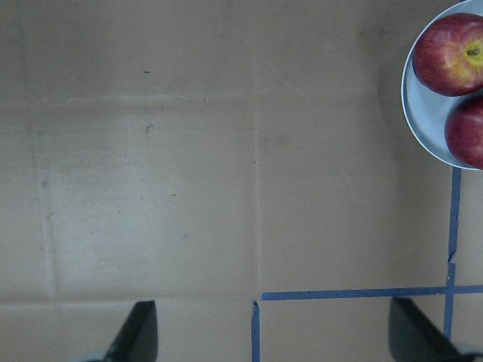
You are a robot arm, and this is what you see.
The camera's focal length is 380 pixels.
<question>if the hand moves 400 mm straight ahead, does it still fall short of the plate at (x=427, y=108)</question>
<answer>nope</answer>
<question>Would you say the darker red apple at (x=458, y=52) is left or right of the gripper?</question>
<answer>right</answer>
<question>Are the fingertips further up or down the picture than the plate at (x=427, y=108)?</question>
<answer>down</answer>
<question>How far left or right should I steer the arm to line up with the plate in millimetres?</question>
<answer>right by 189 mm</answer>
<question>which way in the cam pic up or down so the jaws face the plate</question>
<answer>up</answer>
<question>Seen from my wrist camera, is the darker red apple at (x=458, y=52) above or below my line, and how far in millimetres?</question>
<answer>up by 148 mm</answer>
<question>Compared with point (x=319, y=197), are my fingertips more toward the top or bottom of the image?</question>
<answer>bottom</answer>
